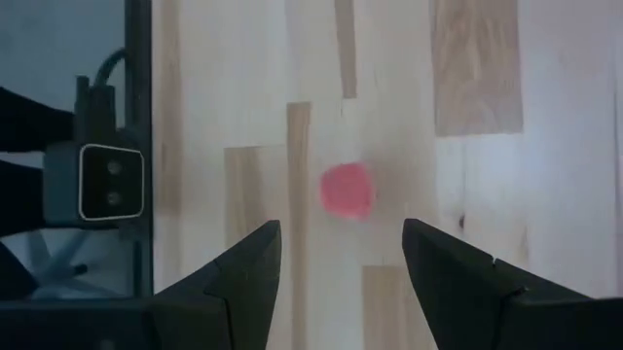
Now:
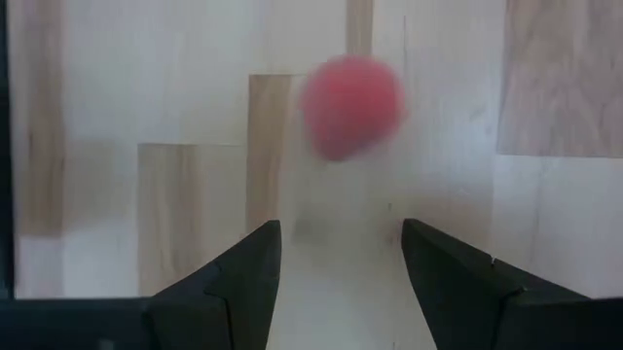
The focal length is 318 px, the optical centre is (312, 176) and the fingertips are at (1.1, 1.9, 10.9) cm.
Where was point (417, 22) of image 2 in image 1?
[381, 69]
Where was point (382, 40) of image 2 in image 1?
[362, 81]
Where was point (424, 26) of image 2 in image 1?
[386, 71]
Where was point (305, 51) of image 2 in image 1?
[318, 88]
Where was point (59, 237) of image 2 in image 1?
[179, 215]
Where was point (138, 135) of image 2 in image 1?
[223, 142]
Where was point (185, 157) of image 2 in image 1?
[251, 155]
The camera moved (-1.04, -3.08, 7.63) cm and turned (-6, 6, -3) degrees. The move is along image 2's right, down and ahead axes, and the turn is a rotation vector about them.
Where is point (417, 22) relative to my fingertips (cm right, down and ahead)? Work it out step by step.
Match in image 1: (381, 69)
Lens distortion: small
With the camera's turn undone = (381, 69) rotated by (6, -6, 3) degrees = (355, 36)
Shift in x = 355 - 417 = -62 px
Pixels from centre = 355 - 312 = 43 px
Depth = (focal length · move right - pixels from centre · move ahead) / shift = (318 · (-1.04) - 43 · 7.63) / (-62) = (-330.72 - 328.09) / (-62) = -658.81 / (-62) = 10.6 cm
Right of the camera = (x - centre x) · depth / focal length = (417 - 312) · 10.6 / 318 = 3.5 cm
Down from the camera = (y - centre y) · depth / focal length = (22 - 176) · 10.6 / 318 = -5.1 cm
Offset = (right, down, depth) - fingertips = (3.5, -5.1, 10.6) - (1.1, 1.9, 10.9) = (2.4, -7.0, -0.3) cm
Between the fingers? no
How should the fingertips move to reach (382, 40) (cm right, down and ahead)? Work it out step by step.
Match in image 1: (362, 81)
Lens distortion: small
With the camera's turn undone = (362, 81) rotated by (6, -6, 3) degrees = (335, 47)
Shift in x = 335 - 382 = -47 px
Pixels from centre = 335 - 312 = 23 px
Depth = (focal length · move right - pixels from centre · move ahead) / shift = (318 · (-1.04) - 23 · 7.63) / (-47) = (-330.72 - 175.49) / (-47) = -506.21 / (-47) = 10.8 cm
Right of the camera = (x - centre x) · depth / focal length = (382 - 312) · 10.8 / 318 = 2.4 cm
Down from the camera = (y - centre y) · depth / focal length = (40 - 176) · 10.8 / 318 = -4.6 cm
Offset = (right, down, depth) - fingertips = (2.4, -4.6, 10.8) - (1.1, 1.9, 10.9) = (1.3, -6.5, -0.1) cm
Between the fingers? no
